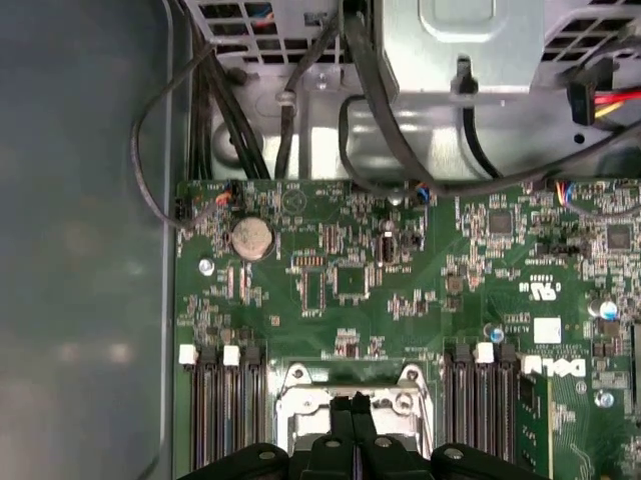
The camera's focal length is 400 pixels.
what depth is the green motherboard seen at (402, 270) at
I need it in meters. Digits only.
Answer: 0.196
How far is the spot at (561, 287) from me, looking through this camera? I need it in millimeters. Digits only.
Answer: 193
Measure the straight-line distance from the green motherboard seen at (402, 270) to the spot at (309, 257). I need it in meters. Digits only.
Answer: 0.046
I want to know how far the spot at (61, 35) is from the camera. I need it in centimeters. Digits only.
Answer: 12.2
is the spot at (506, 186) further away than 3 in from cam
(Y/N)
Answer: Y
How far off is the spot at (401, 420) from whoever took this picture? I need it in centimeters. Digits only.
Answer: 18.6
